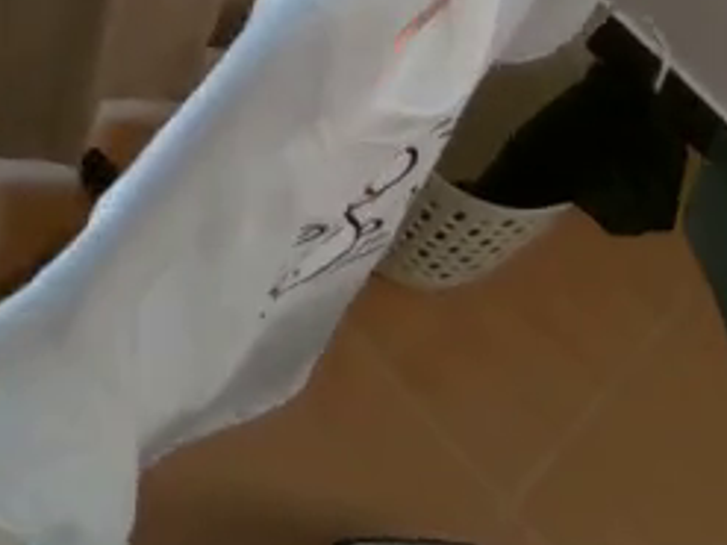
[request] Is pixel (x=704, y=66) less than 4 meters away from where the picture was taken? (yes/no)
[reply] Yes
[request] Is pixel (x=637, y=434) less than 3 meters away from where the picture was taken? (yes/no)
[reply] Yes
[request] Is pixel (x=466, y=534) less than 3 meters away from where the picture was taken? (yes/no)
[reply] Yes
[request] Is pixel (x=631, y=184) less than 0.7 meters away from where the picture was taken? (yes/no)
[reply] No
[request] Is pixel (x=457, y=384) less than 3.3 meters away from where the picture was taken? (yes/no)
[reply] Yes
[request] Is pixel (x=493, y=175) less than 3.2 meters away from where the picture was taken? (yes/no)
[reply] Yes
